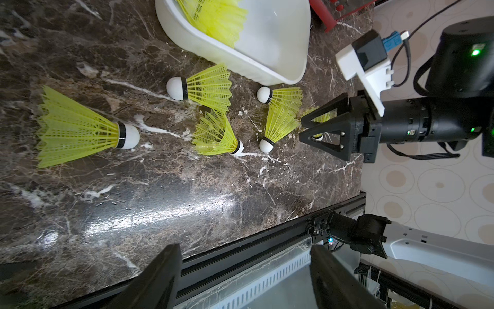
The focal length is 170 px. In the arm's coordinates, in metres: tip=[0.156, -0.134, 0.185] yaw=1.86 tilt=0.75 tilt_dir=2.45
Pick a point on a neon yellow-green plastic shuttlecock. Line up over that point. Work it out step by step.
Neon yellow-green plastic shuttlecock: at (217, 127)
Spot straight below the gripper: (164, 184)
Gap right in the picture ≈ 0.079 m
Gap up in the picture ≈ 0.077 m
Picture right, in the arm's axes = (cos(yaw), sin(yaw)) = (cos(1.86), sin(1.86)) = (-0.285, 0.958)
Picture up, in the arm's axes = (-sin(yaw), cos(yaw)) = (-0.958, -0.285)
Move = gap right · picture right + gap up · picture up = 0.079 · (-0.285, 0.958) + 0.077 · (-0.958, -0.285) = (-0.096, 0.054) m
New position = tip + move = (0.156, -0.134) + (-0.096, 0.054) = (0.060, -0.080) m
Distance to move = √((-0.096)² + 0.054²) = 0.110 m
Lined up before the move (within 0.02 m)? 0.110 ≥ 0.02, so no
